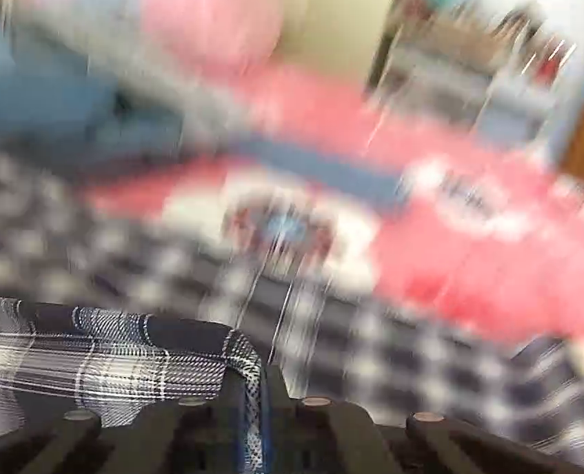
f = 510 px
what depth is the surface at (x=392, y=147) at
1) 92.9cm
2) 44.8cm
1)
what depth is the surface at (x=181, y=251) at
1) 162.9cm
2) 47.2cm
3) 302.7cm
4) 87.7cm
2)
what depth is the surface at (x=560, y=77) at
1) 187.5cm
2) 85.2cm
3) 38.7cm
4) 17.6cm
1)
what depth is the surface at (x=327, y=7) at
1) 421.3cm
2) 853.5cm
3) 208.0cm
3)
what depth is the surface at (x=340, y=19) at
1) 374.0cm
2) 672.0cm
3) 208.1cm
3)
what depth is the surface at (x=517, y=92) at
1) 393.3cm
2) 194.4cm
2)
